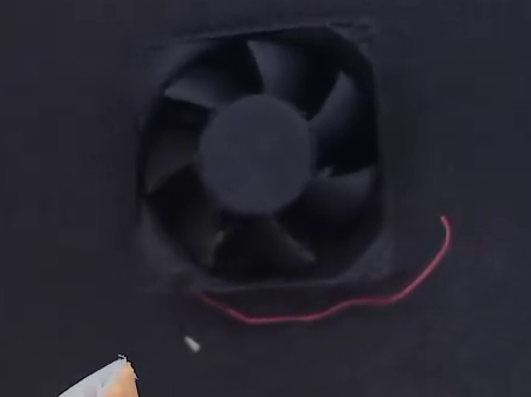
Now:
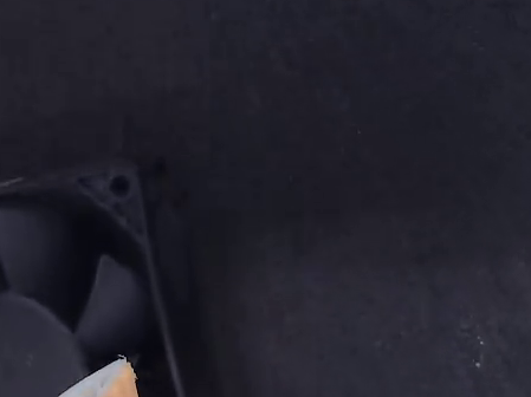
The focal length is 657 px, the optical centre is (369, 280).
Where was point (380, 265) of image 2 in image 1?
[495, 122]
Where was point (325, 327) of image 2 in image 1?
[460, 159]
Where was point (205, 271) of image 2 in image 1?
[383, 116]
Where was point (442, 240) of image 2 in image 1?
out of view
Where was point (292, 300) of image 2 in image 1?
[440, 140]
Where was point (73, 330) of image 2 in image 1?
[307, 120]
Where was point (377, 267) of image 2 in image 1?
[494, 123]
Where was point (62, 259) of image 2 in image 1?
[304, 77]
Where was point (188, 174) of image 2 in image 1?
[378, 56]
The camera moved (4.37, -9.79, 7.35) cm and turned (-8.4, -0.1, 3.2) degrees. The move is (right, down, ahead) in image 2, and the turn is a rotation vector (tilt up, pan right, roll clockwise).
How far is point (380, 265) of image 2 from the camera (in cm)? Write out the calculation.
Match in image 1: (495, 122)
Lens distortion: too large to triangulate
Depth ≈ 16.5 cm
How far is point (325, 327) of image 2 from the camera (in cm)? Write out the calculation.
Match in image 1: (460, 159)
Lens distortion: small
With the camera's turn undone = (460, 159) rotated by (8.4, 0.1, -3.2) degrees = (455, 51)
Parallax in y = 51 - 327 = -276 px
Pixels from centre = 51 - 280 = -229 px
Depth = (focal length · move down - pixels from centre · move ahead) / parallax = (657 · (-9.79) - (-229) · 7.35) / (-276) = (-6432.03 - (-1683.15)) / (-276) = -4748.88 / (-276) = 17.2 cm
